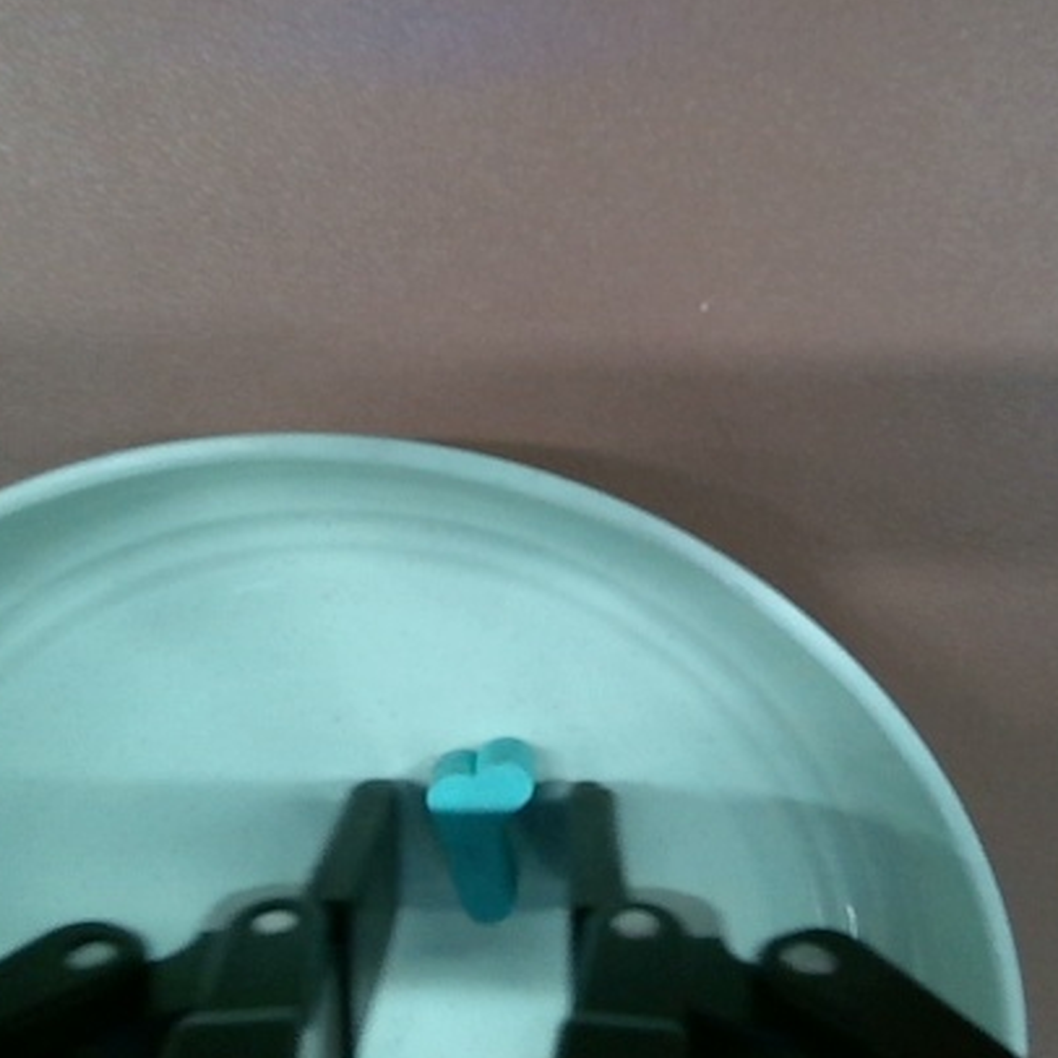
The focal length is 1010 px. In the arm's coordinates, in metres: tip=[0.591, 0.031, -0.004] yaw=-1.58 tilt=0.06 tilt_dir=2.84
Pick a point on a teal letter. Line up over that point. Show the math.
Teal letter: pixel (486, 816)
Where the gripper would land: (484, 850)
Offset right in the picture ≈ 0.001 m
Offset up in the picture ≈ 0.014 m
Picture right, in the arm's axes = (cos(yaw), sin(yaw)) = (cos(-1.58), sin(-1.58)) = (-0.009, -1.000)
Picture up, in the arm's axes = (-sin(yaw), cos(yaw)) = (1.000, -0.009)
Move = offset right × picture right + offset up × picture up = 0.001 × (-0.009, -1.000) + 0.014 × (1.000, -0.009) = (0.014, -0.001) m
Target = tip + move = (0.591, 0.031) + (0.014, -0.001) = (0.605, 0.030) m
Length of the move = √(0.014² + (-0.001)²) = 0.014 m
Lined up to begin with (within 0.02 m)? 0.014 < 0.02, so yes
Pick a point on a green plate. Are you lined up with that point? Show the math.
Green plate: pixel (24, 637)
Where the gripper would land: (484, 850)
Offset right in the picture ≈ -0.065 m
Offset up in the picture ≈ 0.040 m
Picture right, in the arm's axes = (cos(yaw), sin(yaw)) = (cos(-1.58), sin(-1.58)) = (-0.009, -1.000)
Picture up, in the arm's axes = (-sin(yaw), cos(yaw)) = (1.000, -0.009)
Move = offset right × picture right + offset up × picture up = -0.065 × (-0.009, -1.000) + 0.040 × (1.000, -0.009) = (0.041, 0.065) m
Target = tip + move = (0.591, 0.031) + (0.041, 0.065) = (0.632, 0.096) m
Length of the move = √(0.041² + 0.065²) = 0.077 m
Lined up (within 0.02 m)? 0.077 ≥ 0.02, so no
